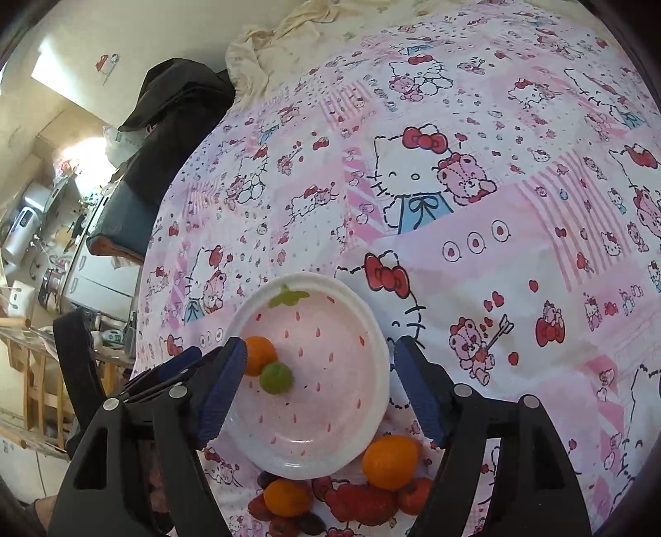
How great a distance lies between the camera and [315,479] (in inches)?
6.97

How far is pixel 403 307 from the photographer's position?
0.641 feet

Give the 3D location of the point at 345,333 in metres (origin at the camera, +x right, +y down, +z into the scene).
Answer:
(0.022, 0.053, 0.225)

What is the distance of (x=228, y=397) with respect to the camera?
0.288 ft

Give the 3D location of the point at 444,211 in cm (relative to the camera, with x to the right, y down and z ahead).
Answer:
(10.4, -5.3, 19.1)

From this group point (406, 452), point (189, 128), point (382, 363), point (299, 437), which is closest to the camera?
point (406, 452)

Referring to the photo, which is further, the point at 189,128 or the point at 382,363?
the point at 189,128

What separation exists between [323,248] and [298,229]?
0.05 metres

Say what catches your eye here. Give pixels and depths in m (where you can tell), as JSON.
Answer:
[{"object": "strawberry", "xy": [364, 501]}, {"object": "pink bedspread", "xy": [495, 165], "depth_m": 0.171}, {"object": "small green fruit", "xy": [275, 378], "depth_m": 0.223}]

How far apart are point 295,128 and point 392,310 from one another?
13.84 inches

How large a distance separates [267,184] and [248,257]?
127 millimetres

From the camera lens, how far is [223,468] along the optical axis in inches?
8.91

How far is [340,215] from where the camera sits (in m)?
0.26

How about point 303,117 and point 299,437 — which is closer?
point 299,437

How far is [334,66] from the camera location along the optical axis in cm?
43.4

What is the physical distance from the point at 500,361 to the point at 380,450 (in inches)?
4.09

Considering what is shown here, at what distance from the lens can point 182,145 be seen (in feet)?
2.36

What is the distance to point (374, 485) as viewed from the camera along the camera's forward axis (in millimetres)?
133
